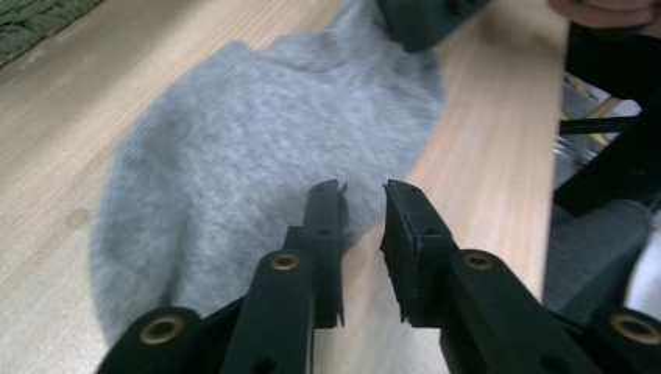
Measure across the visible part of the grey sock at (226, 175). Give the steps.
Physical span ≈ 15.4 cm
Opposite edges: (92, 246), (436, 64)
Apparent span = √((436 − 92)² + (246 − 64)²) = 389 px
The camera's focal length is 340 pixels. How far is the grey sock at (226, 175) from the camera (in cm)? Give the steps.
Depth = focal length × physical span ÷ apparent span = 340 × 15.4 ÷ 389 = 13.5 cm
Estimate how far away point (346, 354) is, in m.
0.10
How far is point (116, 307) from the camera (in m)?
0.08
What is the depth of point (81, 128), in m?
0.11
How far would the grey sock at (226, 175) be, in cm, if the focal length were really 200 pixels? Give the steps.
Depth = focal length × physical span ÷ apparent span = 200 × 15.4 ÷ 389 = 7.9 cm
